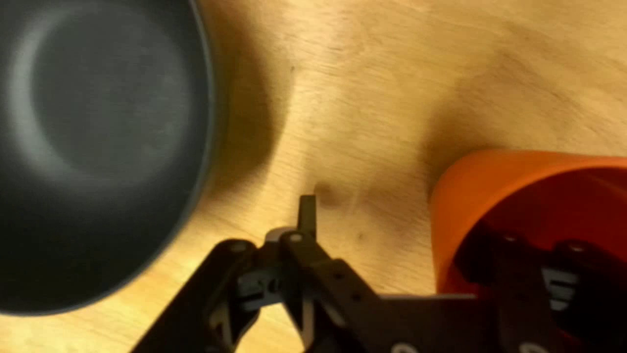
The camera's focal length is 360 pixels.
I'm trying to tell which is farther from the camera, point 4,268 or point 414,323.
point 4,268

Along the viewing direction, how far away is point 193,230, in inches? Just the number.
8.5

distance camera point 89,63
I need it in inches. Just the number.
7.6

